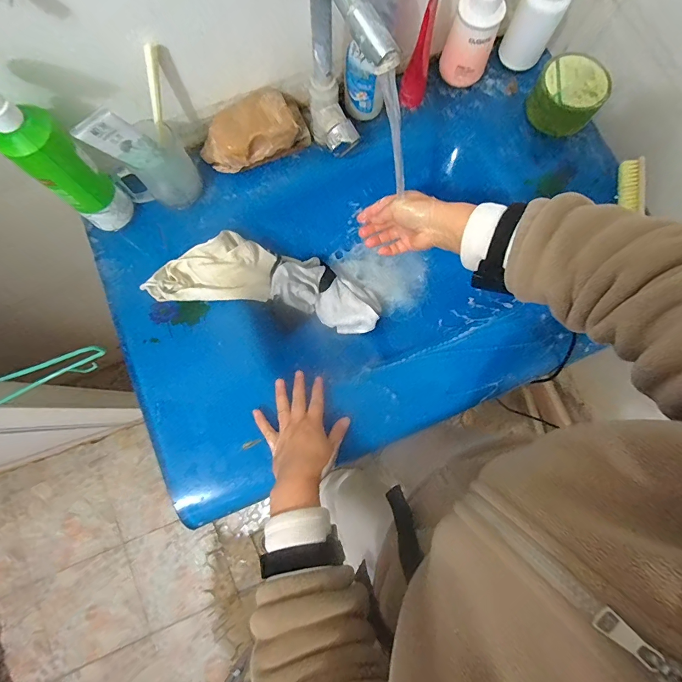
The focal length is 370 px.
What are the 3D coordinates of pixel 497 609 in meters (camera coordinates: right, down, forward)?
(0.086, 0.148, 0.205)

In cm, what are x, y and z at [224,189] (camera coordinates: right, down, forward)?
(-17.5, -22.7, 55.7)

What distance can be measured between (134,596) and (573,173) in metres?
1.562

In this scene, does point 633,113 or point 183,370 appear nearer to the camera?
point 183,370

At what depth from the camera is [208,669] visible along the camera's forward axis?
1.117 m

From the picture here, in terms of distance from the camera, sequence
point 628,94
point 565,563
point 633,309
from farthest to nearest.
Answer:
point 628,94 > point 633,309 > point 565,563

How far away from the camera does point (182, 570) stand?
1.172 metres

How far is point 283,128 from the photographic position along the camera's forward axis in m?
0.514

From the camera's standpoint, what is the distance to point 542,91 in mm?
529

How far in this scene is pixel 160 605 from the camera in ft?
3.740

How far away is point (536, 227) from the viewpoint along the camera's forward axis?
1.166 feet

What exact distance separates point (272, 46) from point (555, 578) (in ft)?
1.987

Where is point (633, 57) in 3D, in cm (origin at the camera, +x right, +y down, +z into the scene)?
(44.9, -43.5, 56.8)

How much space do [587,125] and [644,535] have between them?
0.610 metres

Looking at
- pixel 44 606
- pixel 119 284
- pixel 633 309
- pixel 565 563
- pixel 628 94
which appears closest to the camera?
pixel 565 563

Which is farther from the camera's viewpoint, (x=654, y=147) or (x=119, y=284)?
(x=654, y=147)

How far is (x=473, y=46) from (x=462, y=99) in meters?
0.075

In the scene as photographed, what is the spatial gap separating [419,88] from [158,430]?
24.25 inches

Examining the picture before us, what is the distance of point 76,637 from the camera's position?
1.109m

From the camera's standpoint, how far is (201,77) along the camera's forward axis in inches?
18.52

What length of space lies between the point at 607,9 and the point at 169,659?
1.790 meters

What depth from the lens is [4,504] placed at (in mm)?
1181
